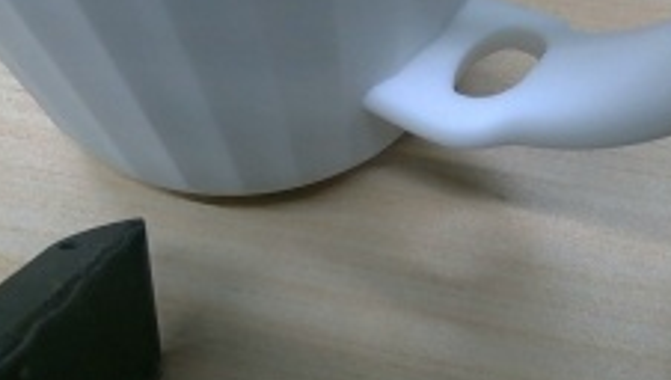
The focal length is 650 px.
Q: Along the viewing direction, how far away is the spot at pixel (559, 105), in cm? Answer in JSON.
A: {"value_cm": 7.5}
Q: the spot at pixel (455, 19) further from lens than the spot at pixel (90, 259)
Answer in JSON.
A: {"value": true}
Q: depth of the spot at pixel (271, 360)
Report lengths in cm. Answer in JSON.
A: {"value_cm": 10.1}
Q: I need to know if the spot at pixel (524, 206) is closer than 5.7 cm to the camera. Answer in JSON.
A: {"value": false}
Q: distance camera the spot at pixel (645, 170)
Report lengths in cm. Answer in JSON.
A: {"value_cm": 11.2}
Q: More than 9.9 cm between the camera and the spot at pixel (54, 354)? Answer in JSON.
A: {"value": false}
